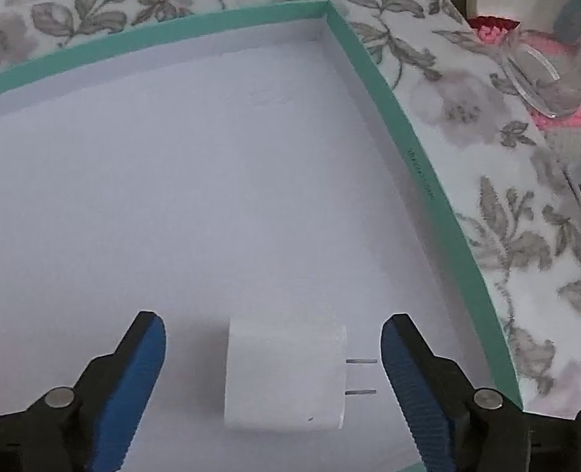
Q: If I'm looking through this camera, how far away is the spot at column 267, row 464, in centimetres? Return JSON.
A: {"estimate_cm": 14.7}
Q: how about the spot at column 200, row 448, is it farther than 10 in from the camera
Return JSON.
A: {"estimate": false}
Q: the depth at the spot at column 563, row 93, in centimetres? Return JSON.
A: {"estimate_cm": 24.6}
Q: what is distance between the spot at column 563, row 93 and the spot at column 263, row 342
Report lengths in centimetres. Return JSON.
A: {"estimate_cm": 28.8}
